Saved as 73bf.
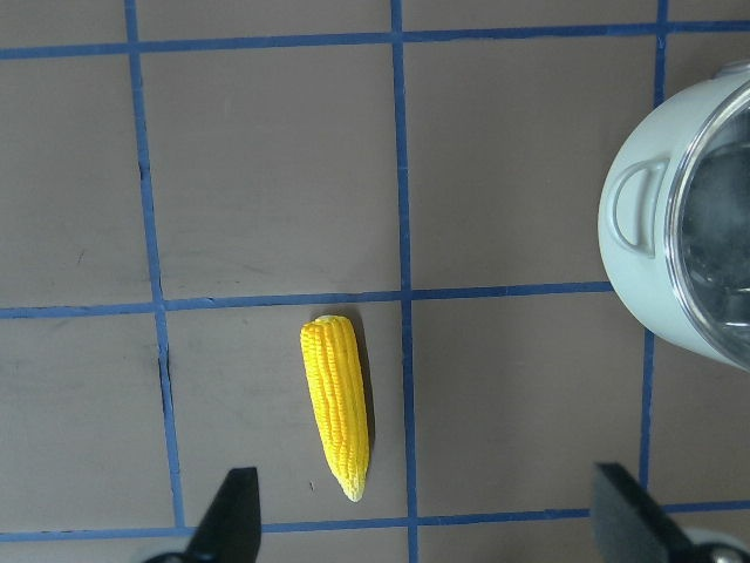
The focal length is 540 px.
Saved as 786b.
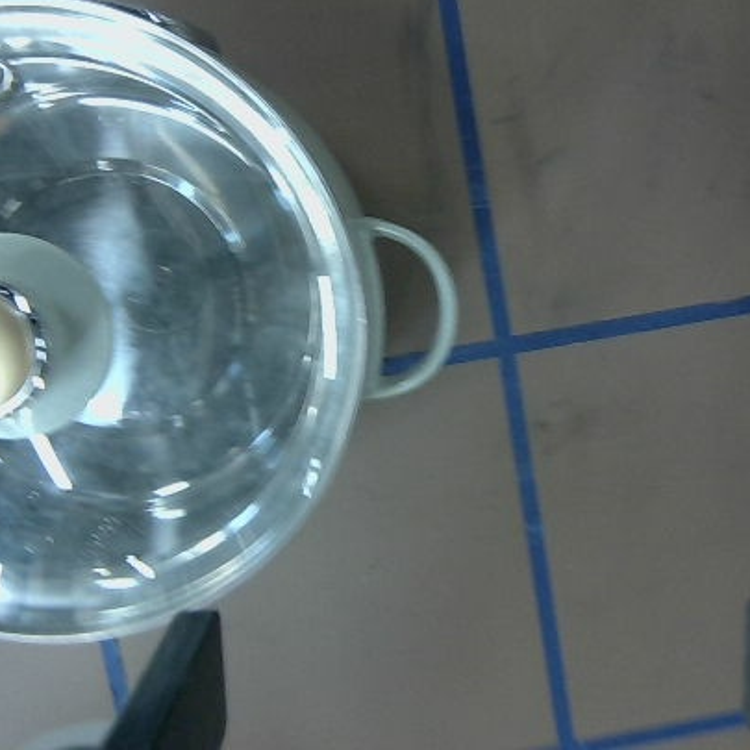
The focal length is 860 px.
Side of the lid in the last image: left.
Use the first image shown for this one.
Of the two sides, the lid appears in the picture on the right.
